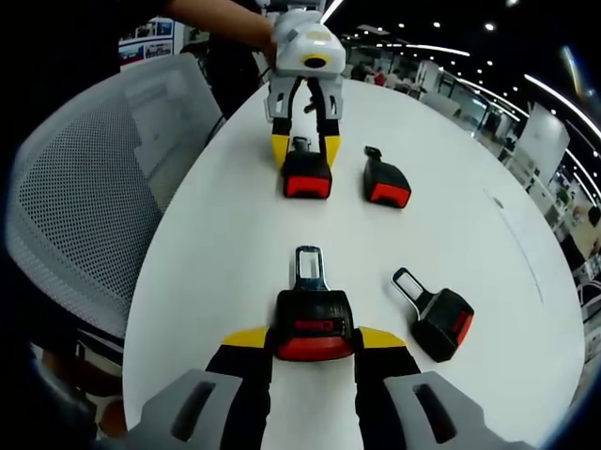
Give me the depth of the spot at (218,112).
34.7 cm.
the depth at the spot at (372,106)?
59.7 cm.
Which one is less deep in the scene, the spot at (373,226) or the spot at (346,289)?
The spot at (346,289).
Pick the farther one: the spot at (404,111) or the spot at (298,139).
The spot at (404,111).
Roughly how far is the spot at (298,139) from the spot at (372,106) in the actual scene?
50.5 cm.
